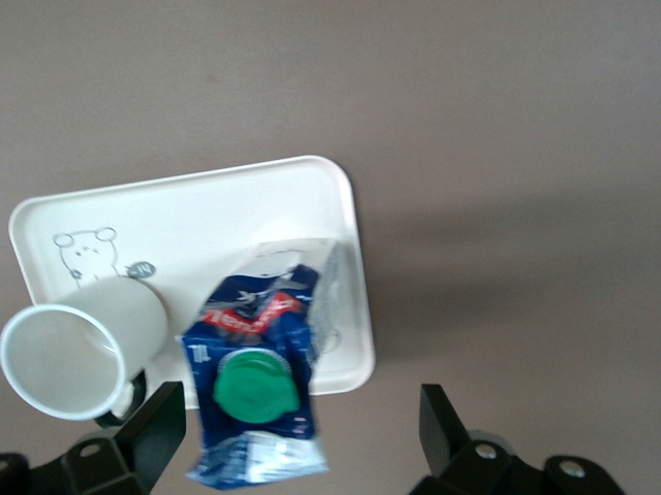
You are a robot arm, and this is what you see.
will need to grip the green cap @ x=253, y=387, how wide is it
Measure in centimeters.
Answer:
3.6 centimeters
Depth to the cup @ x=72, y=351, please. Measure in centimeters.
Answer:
35.5 centimeters
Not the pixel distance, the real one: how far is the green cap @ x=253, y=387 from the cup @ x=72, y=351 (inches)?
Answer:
10.8 inches
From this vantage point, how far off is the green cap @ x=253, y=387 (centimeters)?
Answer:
17.0 centimeters
